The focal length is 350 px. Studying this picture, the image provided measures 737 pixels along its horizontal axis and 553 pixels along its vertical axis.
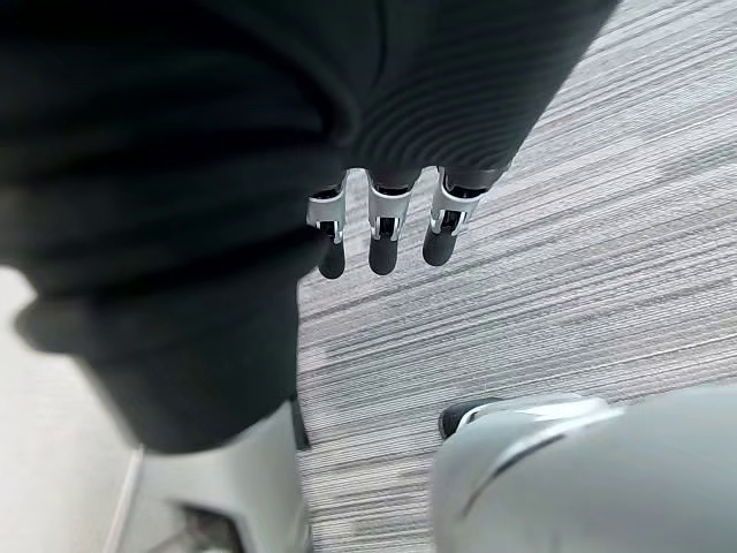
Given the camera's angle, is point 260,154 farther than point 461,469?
No

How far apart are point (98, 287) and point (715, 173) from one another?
679 millimetres

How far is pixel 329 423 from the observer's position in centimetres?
58.2

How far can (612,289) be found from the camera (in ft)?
1.56

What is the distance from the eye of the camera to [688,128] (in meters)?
0.48

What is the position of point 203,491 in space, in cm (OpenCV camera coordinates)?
(-2.8, 3.6, 6.1)

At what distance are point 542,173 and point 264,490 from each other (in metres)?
0.60

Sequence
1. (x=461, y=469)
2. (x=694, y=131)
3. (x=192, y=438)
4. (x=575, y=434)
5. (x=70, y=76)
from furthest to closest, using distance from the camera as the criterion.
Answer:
(x=694, y=131) → (x=461, y=469) → (x=575, y=434) → (x=192, y=438) → (x=70, y=76)

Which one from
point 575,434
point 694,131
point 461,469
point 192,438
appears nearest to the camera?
point 192,438

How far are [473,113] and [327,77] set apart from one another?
25 mm

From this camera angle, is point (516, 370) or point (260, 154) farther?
point (516, 370)

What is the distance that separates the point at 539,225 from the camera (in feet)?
1.72

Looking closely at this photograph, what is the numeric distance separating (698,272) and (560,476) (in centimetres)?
51.4

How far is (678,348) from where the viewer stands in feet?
1.43

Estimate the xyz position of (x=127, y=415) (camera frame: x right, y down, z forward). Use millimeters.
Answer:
(-36, 19, 54)

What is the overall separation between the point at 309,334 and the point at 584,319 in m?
0.43

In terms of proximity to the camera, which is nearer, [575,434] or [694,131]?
[575,434]

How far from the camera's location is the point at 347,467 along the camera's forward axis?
557 mm

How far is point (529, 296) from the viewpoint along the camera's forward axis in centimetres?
50.8

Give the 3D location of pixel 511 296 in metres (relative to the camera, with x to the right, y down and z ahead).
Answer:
(0.227, 0.010, 0.516)

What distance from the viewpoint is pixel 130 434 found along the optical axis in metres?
0.06

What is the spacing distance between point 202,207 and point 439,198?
3.85 inches

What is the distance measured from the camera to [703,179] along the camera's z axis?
18.18 inches
